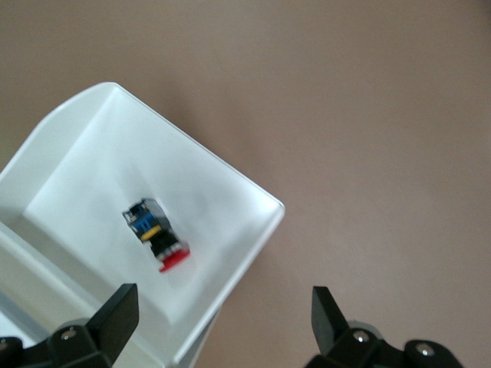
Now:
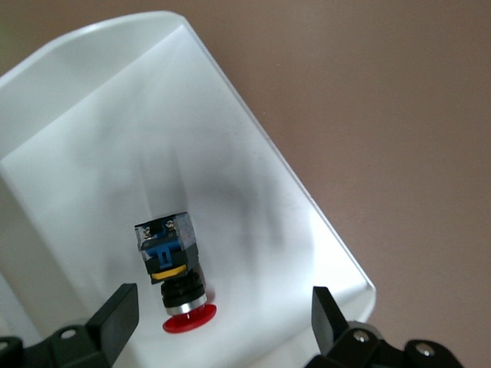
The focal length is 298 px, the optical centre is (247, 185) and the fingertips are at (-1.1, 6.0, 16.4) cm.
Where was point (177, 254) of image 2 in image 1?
[153, 222]
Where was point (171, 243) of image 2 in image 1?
[147, 216]
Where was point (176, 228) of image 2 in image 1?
[147, 207]
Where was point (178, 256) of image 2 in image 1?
[154, 222]
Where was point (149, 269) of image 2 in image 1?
[138, 236]
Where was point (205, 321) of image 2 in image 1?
[186, 257]
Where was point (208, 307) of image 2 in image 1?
[185, 251]
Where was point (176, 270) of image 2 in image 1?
[154, 229]
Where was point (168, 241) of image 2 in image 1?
[145, 215]
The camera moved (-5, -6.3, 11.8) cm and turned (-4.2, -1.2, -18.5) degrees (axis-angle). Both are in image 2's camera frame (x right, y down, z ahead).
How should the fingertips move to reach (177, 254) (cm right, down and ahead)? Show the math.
Match in image 1: (153, 222)
Lens distortion: small
Without the rotation = (153, 222) rotated by (4.2, 1.2, 18.5) degrees = (157, 170)
Disparity in y = 170 - 254 = -84 px
Pixels from centre = 170 - 185 = -15 px
Depth = (focal length * move down - pixels from centre * move ahead) / disparity = (298 * (-6.3) - (-15) * 11.8) / (-84) = (-1877.4 - (-177)) / (-84) = -1700.4 / (-84) = 20.2 cm
Right of the camera = (x - centre x) * depth / focal length = (177 - 247) * 20.2 / 298 = -4.7 cm
Down from the camera = (y - centre y) * depth / focal length = (254 - 185) * 20.2 / 298 = 4.7 cm
Offset = (right, down, depth) - fingertips = (-4.7, 4.7, 20.2) - (-1.1, 6.0, 16.4) = (-3.6, -1.3, 3.8) cm
Between the fingers? no
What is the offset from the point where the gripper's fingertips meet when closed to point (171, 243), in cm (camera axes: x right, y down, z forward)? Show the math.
Match in image 1: (147, 216)
Lens distortion: small
Without the rotation = (147, 216) rotated by (4.2, 1.2, 18.5) degrees = (153, 162)
Disparity in y = 162 - 243 = -81 px
Pixels from centre = 162 - 185 = -23 px
Depth = (focal length * move down - pixels from centre * move ahead) / disparity = (298 * (-6.3) - (-23) * 11.8) / (-81) = (-1877.4 - (-271.4)) / (-81) = -1606 / (-81) = 19.8 cm
Right of the camera = (x - centre x) * depth / focal length = (171 - 247) * 19.8 / 298 = -5.0 cm
Down from the camera = (y - centre y) * depth / focal length = (243 - 185) * 19.8 / 298 = 3.9 cm
Offset = (right, down, depth) - fingertips = (-5.0, 3.9, 19.8) - (-1.1, 6.0, 16.4) = (-3.9, -2.1, 3.4) cm
Between the fingers? no
